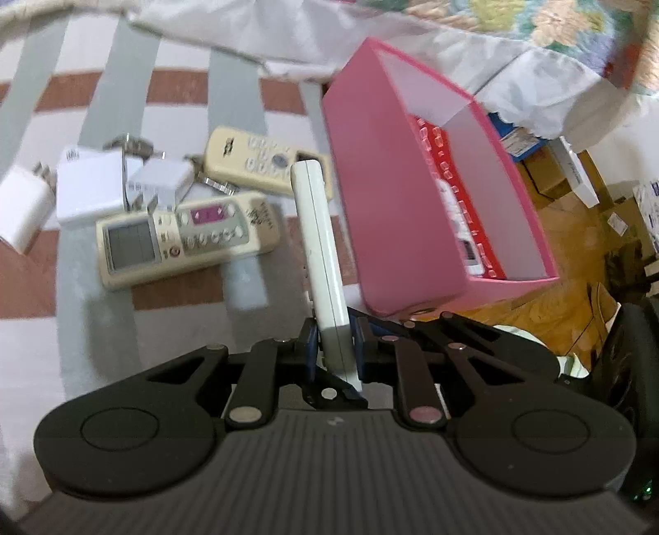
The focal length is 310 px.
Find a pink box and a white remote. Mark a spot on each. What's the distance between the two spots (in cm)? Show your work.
Pink box: at (391, 185), depth ~ 24.9 cm
White remote: at (317, 231), depth ~ 14.6 cm
Offset in the image plane ~ 7.2 cm
Depth offset = 24.9 - 14.6 = 10.3 cm
Total distance = sqrt(offset in the image plane**2 + depth offset**2) = sqrt(7.2**2 + 10.3**2) = 12.6 cm
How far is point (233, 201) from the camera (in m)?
0.234
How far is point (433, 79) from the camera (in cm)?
34.6
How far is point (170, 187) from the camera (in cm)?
19.1
